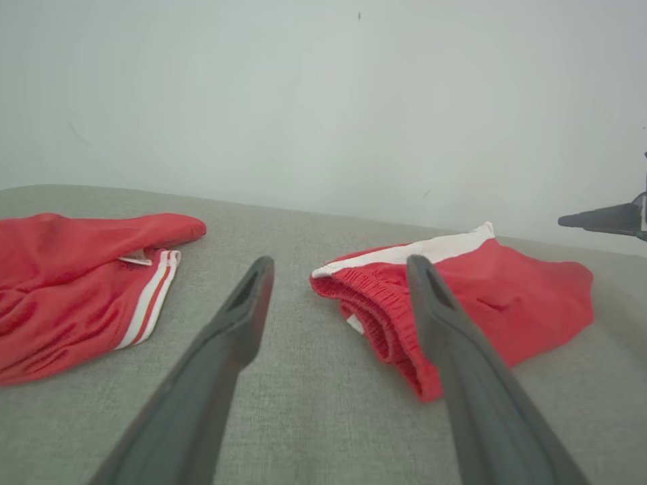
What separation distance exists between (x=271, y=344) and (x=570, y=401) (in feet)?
0.731

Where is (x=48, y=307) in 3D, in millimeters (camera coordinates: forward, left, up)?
(189, 160, -38)

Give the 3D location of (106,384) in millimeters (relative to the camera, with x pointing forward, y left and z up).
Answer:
(186, 125, -82)

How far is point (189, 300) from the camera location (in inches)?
9.82

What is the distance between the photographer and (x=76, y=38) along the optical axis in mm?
462

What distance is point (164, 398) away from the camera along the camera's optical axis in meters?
0.062

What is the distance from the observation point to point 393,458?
17.5 cm

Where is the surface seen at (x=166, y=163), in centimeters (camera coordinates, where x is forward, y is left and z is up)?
(55.0, 25.9, 13.0)

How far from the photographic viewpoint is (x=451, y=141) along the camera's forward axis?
0.562 meters

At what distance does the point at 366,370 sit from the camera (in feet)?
0.719

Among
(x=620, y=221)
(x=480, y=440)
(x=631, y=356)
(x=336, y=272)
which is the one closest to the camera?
(x=480, y=440)

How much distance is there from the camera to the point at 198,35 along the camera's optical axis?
47.1cm

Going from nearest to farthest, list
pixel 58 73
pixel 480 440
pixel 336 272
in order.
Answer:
pixel 480 440
pixel 336 272
pixel 58 73

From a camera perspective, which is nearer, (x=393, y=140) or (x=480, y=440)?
(x=480, y=440)

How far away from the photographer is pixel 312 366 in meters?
0.215

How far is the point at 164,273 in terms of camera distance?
0.257m

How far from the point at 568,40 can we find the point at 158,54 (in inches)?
24.51

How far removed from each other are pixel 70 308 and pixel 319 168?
43.6cm

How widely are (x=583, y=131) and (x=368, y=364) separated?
24.58 inches

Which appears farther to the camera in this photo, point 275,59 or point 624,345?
point 275,59

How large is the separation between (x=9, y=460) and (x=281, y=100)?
49.9 centimetres

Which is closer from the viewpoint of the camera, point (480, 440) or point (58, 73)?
point (480, 440)

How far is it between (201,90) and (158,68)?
64 mm
